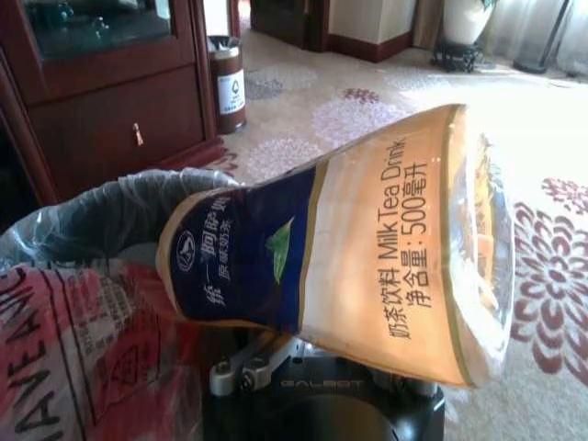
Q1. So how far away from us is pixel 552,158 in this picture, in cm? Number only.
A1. 127.3

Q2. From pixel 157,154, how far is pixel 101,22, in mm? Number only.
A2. 322

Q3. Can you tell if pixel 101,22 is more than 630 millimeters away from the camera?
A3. yep

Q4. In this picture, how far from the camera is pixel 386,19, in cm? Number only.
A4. 209.1

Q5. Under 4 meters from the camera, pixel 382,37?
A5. yep

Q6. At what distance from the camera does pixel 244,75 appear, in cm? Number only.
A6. 185.4

